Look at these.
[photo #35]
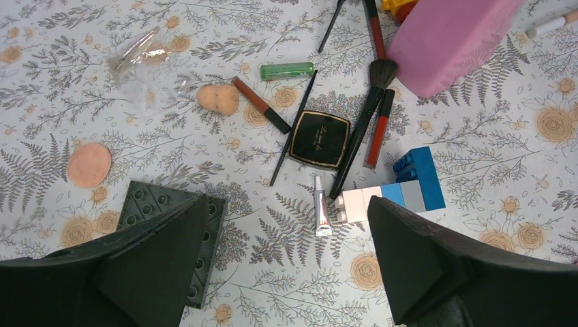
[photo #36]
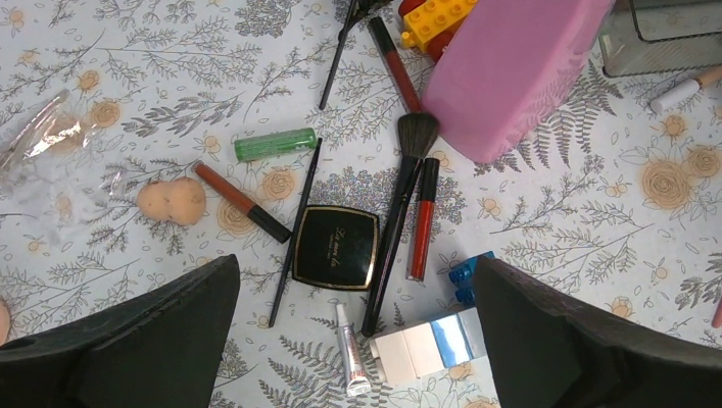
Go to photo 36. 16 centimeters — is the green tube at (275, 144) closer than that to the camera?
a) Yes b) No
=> b) No
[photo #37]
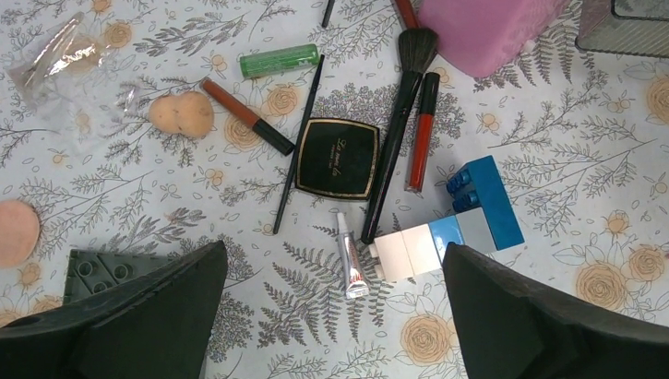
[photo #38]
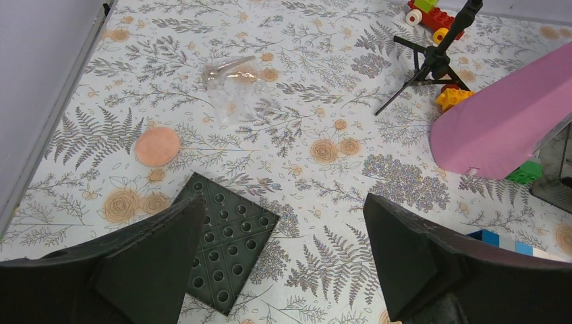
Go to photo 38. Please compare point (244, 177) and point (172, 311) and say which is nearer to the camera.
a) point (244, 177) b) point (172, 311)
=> b) point (172, 311)
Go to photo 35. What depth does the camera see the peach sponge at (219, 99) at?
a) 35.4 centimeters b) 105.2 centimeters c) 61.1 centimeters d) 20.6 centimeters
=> a) 35.4 centimeters
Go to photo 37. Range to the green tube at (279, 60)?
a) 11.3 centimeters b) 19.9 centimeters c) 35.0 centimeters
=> c) 35.0 centimeters
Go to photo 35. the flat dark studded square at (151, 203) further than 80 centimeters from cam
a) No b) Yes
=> a) No
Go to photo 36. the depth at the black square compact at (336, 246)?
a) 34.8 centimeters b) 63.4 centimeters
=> a) 34.8 centimeters
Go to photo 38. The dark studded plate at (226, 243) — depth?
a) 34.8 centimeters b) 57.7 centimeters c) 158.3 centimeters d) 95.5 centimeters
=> a) 34.8 centimeters
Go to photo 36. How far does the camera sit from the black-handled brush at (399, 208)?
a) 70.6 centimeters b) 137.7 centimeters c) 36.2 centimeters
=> c) 36.2 centimeters
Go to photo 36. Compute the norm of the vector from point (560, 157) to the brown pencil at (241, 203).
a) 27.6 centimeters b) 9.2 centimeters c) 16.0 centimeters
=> a) 27.6 centimeters
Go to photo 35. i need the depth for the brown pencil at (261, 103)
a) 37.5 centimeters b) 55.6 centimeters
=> a) 37.5 centimeters
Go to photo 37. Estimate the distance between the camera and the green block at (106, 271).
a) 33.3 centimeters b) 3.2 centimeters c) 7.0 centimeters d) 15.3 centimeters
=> a) 33.3 centimeters
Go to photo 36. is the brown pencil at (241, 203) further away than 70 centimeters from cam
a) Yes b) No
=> b) No
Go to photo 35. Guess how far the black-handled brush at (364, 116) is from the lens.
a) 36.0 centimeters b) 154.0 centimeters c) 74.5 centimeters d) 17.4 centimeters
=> a) 36.0 centimeters
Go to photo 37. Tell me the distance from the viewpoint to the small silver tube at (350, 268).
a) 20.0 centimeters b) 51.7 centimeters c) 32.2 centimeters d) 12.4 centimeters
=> c) 32.2 centimeters
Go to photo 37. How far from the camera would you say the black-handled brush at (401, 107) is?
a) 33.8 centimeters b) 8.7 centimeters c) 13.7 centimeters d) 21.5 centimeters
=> a) 33.8 centimeters
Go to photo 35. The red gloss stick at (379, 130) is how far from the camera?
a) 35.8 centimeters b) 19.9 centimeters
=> a) 35.8 centimeters
